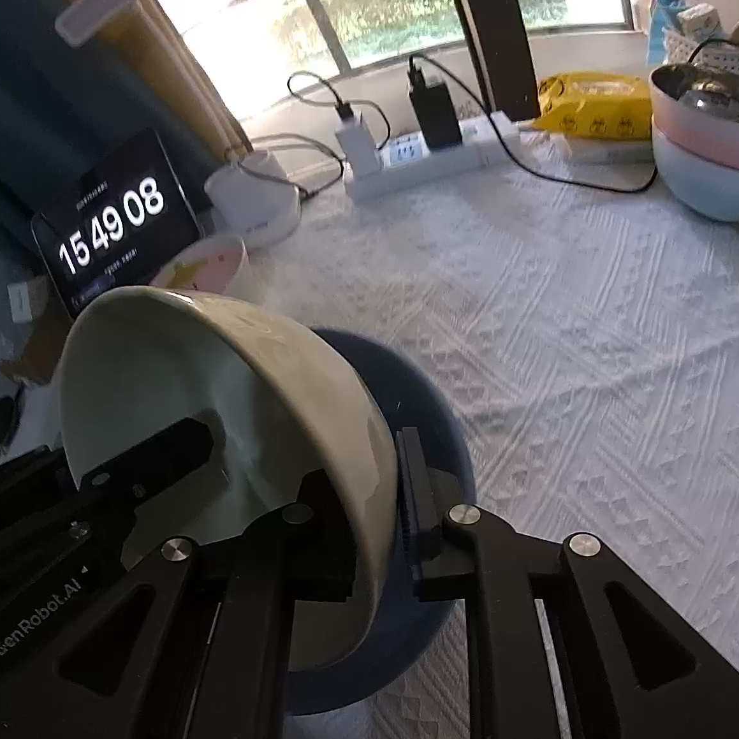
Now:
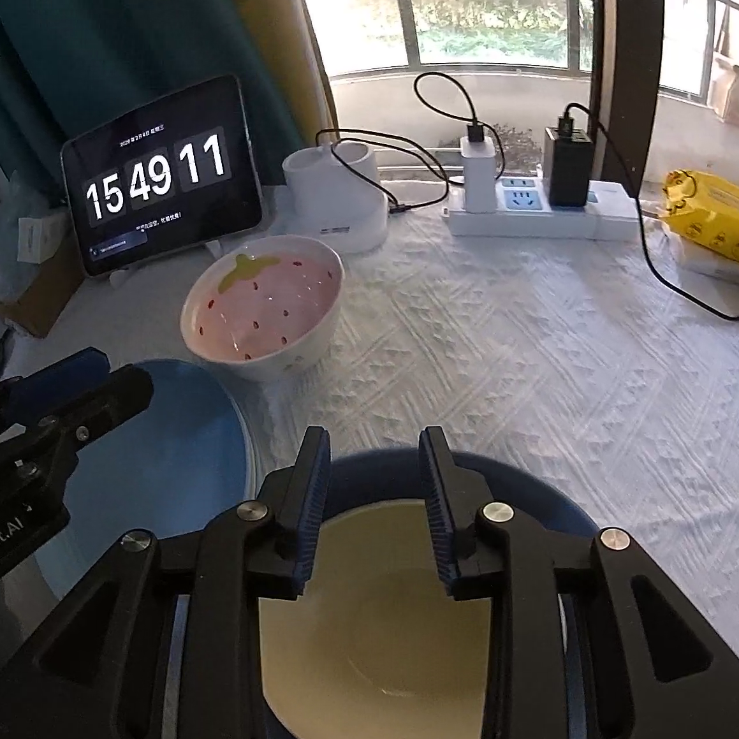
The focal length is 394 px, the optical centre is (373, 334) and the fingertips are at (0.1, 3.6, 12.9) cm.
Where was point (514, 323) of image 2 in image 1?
[405, 255]
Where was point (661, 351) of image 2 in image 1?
[553, 238]
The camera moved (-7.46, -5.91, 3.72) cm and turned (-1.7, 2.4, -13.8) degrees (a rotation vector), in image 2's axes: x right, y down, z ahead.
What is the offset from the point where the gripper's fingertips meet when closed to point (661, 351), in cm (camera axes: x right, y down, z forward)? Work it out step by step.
Same point in image 1: (553, 238)
Lens distortion: too large to triangulate
Depth ≈ 23.3 cm
Right of the camera ≈ 21.2 cm
Down from the camera ≈ 1.2 cm
Offset = (right, down, depth) − fingertips = (21.2, 1.2, 23.3) − (0.1, 3.6, 12.9) = (21.1, -2.4, 10.4) cm
Between the fingers? no
